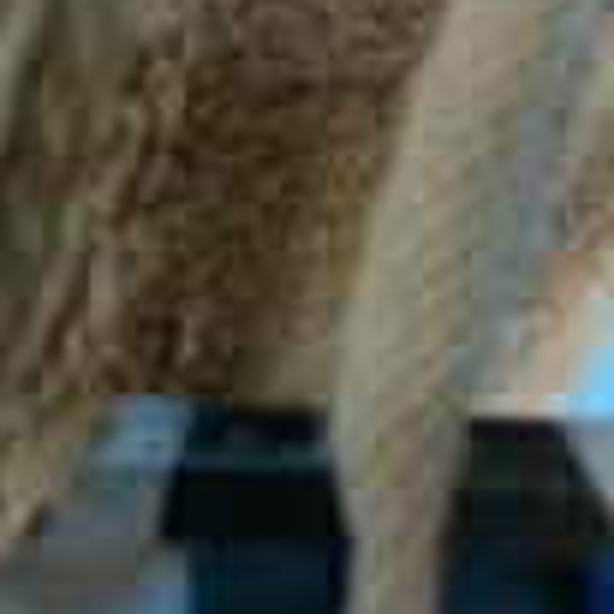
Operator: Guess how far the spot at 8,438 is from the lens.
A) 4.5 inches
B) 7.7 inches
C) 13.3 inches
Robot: A
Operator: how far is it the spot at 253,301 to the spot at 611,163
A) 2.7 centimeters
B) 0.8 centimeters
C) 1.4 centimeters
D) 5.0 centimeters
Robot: D
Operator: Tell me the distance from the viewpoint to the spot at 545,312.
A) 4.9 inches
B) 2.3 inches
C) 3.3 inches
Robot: A
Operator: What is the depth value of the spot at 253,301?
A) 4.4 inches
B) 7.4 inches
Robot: A
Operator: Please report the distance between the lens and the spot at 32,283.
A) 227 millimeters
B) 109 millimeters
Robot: B
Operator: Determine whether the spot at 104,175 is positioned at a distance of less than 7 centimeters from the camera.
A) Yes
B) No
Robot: B
